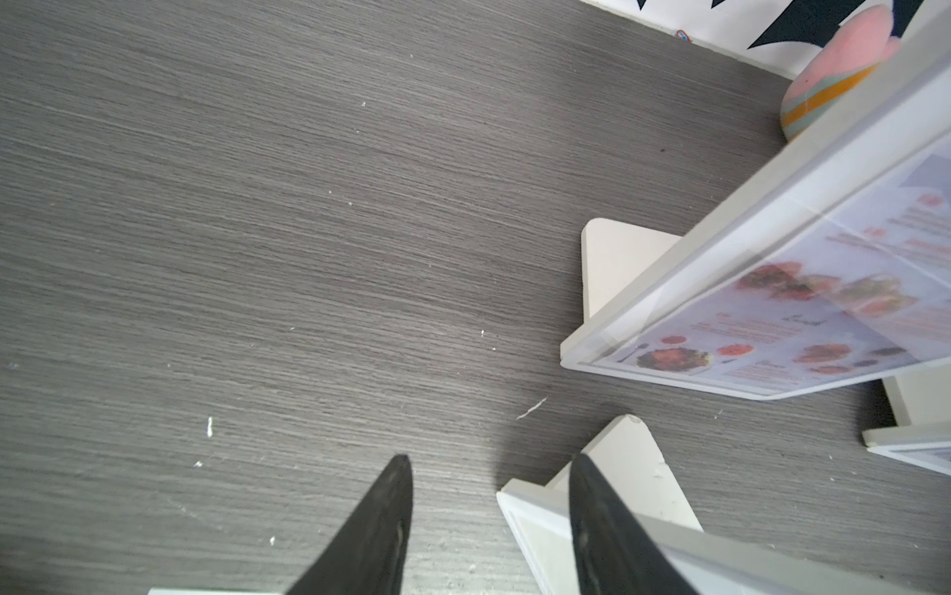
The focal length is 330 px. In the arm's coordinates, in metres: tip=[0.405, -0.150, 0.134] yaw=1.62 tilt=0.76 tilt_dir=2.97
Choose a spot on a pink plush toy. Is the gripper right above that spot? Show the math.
Pink plush toy: pixel (863, 44)
Going straight down, the gripper lands at: (447, 425)
Offset right in the image ≈ 0.292 m
Offset up in the image ≈ 0.247 m
Image right, in the arm's axes = (cos(yaw), sin(yaw)) = (cos(1.62), sin(1.62)) = (-0.049, 0.999)
Image up, in the arm's axes = (-sin(yaw), cos(yaw)) = (-0.999, -0.049)
Move = offset right × image right + offset up × image up = 0.292 × (-0.049, 0.999) + 0.247 × (-0.999, -0.049) = (-0.261, 0.280) m
Goal = tip + move = (0.405, -0.150) + (-0.261, 0.280) = (0.144, 0.130) m
Distance to move = √((-0.261)² + 0.280²) = 0.383 m
Lined up (within 0.02 m)? 0.383 ≥ 0.02, so no
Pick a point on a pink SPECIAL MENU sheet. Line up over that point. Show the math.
Pink SPECIAL MENU sheet: pixel (840, 308)
Going straight down, the gripper lands at: (447, 425)
Offset right in the image ≈ 0.142 m
Offset up in the image ≈ 0.049 m
Image right, in the arm's axes = (cos(yaw), sin(yaw)) = (cos(1.62), sin(1.62)) = (-0.049, 0.999)
Image up, in the arm's axes = (-sin(yaw), cos(yaw)) = (-0.999, -0.049)
Move = offset right × image right + offset up × image up = 0.142 × (-0.049, 0.999) + 0.049 × (-0.999, -0.049) = (-0.056, 0.139) m
Goal = tip + move = (0.405, -0.150) + (-0.056, 0.139) = (0.349, -0.011) m
Distance to move = √((-0.056)² + 0.139²) = 0.150 m
Lined up already (within 0.02 m)? 0.150 ≥ 0.02, so no
